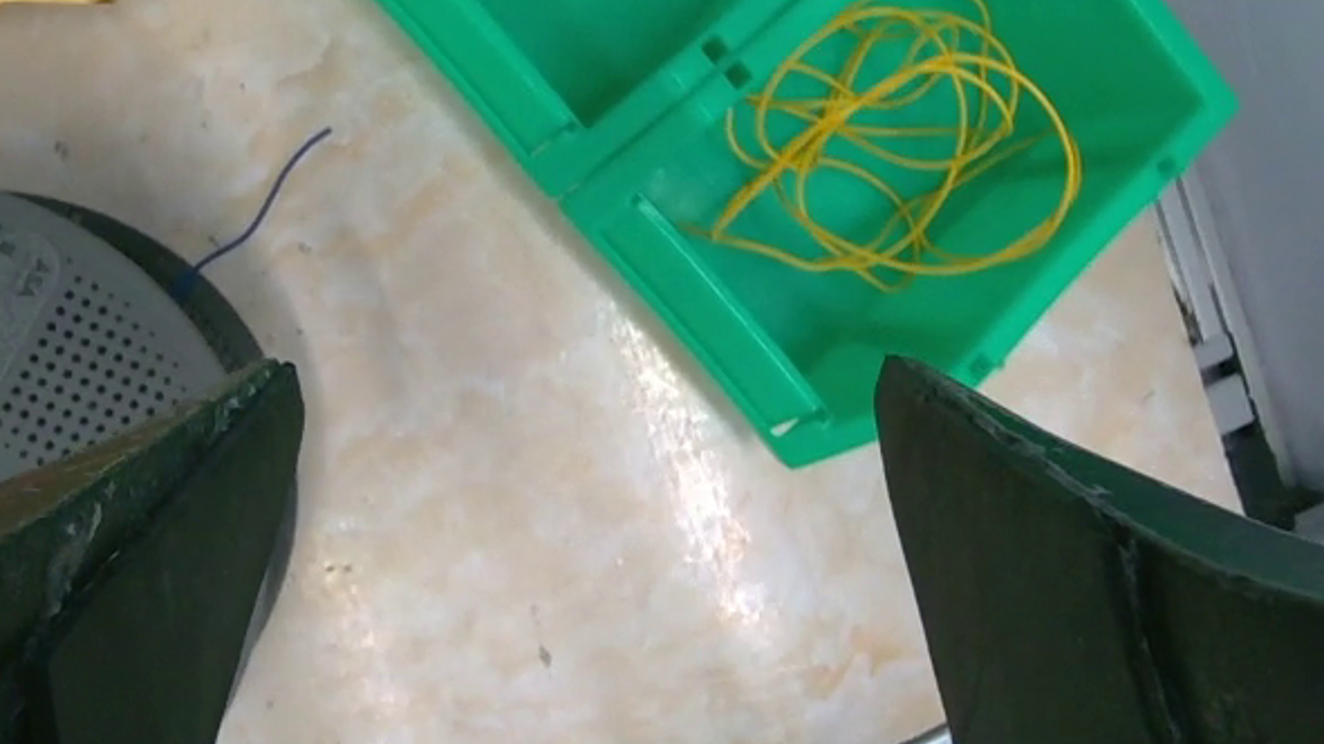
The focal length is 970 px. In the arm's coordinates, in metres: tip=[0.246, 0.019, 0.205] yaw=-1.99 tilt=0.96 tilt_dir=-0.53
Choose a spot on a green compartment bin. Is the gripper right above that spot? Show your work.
Green compartment bin: at (1096, 66)
Where the gripper would land: (502, 343)
Error right in the image ≈ 0.188 m
Error up in the image ≈ 0.092 m
Image right, in the arm's axes = (cos(yaw), sin(yaw)) = (cos(-1.99), sin(-1.99)) = (-0.407, -0.913)
Image up, in the arm's axes = (-sin(yaw), cos(yaw)) = (0.913, -0.407)
Move = error right * image right + error up * image up = 0.188 * (-0.407, -0.913) + 0.092 * (0.913, -0.407) = (0.007, -0.209) m
New position = tip + move = (0.246, 0.019) + (0.007, -0.209) = (0.253, -0.190) m
Distance to move = sqrt(0.007^2 + (-0.209)^2) = 0.209 m
Lined up (within 0.02 m)? 0.209 >= 0.02, so no
